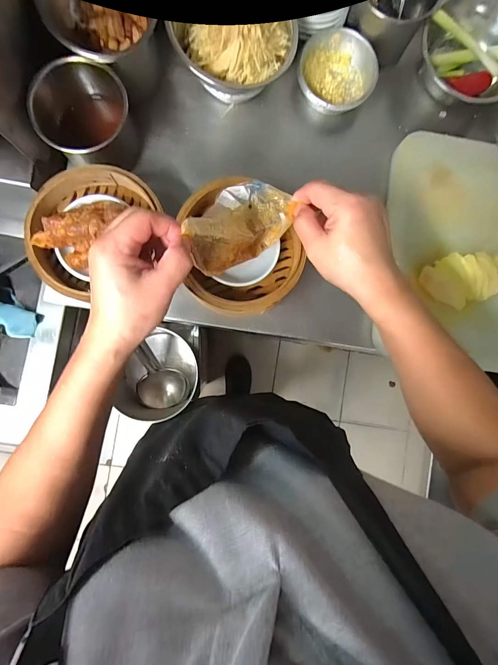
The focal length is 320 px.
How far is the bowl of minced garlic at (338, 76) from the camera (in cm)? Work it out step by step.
Edge pixels: (338, 28), (338, 113)
Real size ~ 12.9 cm
Size in the image = 113 - 28 = 85 px
Depth = focal length * real size / size in the image = 320 * 12.9 / 85 = 48.6 cm
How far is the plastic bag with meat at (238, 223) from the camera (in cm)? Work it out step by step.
Edge pixels: (194, 264), (291, 196)
Real size ~ 12.6 cm
Size in the image = sqrt((291 - 194)**2 + (264 - 196)**2) = 118 px
Depth = focal length * real size / size in the image = 320 * 12.6 / 118 = 34.2 cm
